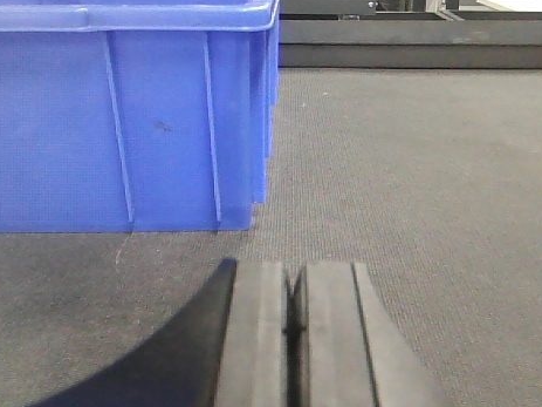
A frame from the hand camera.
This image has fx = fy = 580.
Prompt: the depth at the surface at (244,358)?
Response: 8.4cm.

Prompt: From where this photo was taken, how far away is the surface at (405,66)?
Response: 102.9cm.

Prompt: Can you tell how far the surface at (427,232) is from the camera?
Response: 45.4cm.

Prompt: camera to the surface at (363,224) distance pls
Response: 46.7cm.

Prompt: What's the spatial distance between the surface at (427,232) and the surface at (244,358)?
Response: 39.1cm.

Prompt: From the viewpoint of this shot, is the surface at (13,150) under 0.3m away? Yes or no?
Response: No.

